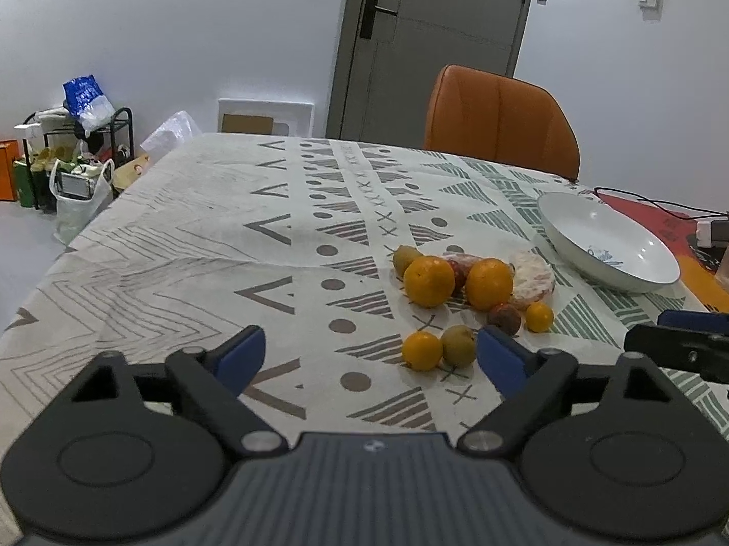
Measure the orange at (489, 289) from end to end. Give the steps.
Real span ≈ 4.1 cm
Edges: (489, 258), (489, 310)
Span in pixels = 310 − 258 = 52 px
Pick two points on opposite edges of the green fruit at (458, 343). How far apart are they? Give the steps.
Real span ≈ 2.8 cm
Edges: (456, 325), (461, 367)
Span in pixels = √((461 − 456)² + (367 − 325)²) = 42 px
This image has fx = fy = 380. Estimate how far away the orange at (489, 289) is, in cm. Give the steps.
Depth = focal length × real span ÷ span in pixels = 380 × 4.1 ÷ 52 = 30.0 cm
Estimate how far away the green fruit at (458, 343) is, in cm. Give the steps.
Depth = focal length × real span ÷ span in pixels = 380 × 2.8 ÷ 42 = 25.3 cm
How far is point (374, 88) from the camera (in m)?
1.712
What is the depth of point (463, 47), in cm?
165.2
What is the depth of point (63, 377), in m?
0.158
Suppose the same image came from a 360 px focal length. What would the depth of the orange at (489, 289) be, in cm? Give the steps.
Depth = focal length × real span ÷ span in pixels = 360 × 4.1 ÷ 52 = 28.4 cm
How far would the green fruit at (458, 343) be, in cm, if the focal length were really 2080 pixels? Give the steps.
Depth = focal length × real span ÷ span in pixels = 2080 × 2.8 ÷ 42 = 138.7 cm
